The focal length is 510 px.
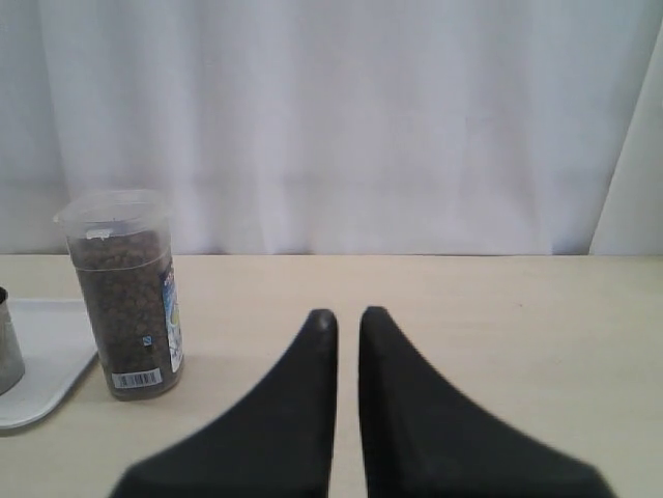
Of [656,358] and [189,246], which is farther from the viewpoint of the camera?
[189,246]

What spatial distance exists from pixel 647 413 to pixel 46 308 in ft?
2.074

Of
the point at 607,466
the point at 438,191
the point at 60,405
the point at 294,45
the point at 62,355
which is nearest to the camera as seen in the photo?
the point at 607,466

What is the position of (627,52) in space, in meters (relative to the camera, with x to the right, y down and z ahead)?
(0.345, -0.205, 0.600)

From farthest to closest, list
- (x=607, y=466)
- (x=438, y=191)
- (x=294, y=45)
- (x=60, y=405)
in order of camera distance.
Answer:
(x=438, y=191), (x=294, y=45), (x=60, y=405), (x=607, y=466)

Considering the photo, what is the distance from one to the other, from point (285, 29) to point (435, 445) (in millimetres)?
604

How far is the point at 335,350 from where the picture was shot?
9.3 cm

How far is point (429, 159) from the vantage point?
66.7 cm

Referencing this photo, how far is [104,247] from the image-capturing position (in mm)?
395

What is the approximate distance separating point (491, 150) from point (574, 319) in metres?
0.228

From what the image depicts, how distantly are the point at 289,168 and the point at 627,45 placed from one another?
0.428 metres

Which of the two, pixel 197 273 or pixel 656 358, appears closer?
pixel 656 358

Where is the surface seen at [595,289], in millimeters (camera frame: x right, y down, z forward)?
(326, 75, 634)

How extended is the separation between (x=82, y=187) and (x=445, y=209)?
50.0cm

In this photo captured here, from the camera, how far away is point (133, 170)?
69.3 centimetres

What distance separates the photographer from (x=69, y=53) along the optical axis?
2.060ft

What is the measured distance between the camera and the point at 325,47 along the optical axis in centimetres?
61.0

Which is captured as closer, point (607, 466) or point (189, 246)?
point (607, 466)

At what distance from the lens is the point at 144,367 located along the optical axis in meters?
0.446

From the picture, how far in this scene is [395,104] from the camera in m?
0.637

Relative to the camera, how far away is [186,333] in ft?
1.829

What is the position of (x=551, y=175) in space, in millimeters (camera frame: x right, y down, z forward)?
(289, -69, 672)

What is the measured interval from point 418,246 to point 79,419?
1.526ft
